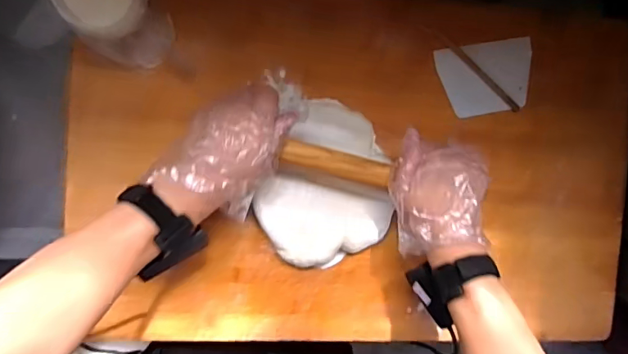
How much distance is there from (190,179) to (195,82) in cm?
18.5

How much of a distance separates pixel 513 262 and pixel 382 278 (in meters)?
0.18

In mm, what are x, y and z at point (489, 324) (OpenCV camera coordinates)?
(158, 132, 407)

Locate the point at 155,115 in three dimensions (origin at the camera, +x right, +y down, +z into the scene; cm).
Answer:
(-18.7, -7.3, 56.1)

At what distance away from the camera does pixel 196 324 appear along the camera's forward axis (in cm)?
58.4

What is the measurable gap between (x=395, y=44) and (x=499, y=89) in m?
0.15

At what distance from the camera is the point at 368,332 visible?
23.48 inches

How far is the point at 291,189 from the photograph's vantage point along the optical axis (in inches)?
21.41

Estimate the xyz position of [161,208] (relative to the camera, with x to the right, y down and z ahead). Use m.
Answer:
(-0.128, 0.026, 0.408)

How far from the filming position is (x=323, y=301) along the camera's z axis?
58.9 cm

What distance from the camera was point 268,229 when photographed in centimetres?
54.1

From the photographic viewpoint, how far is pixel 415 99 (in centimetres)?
56.3

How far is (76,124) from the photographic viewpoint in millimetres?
547

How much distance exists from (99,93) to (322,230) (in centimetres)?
29.9

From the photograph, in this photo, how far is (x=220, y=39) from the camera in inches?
21.84

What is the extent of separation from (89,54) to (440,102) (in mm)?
411

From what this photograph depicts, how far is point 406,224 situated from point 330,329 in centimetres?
20.2

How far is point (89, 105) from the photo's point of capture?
1.782 ft
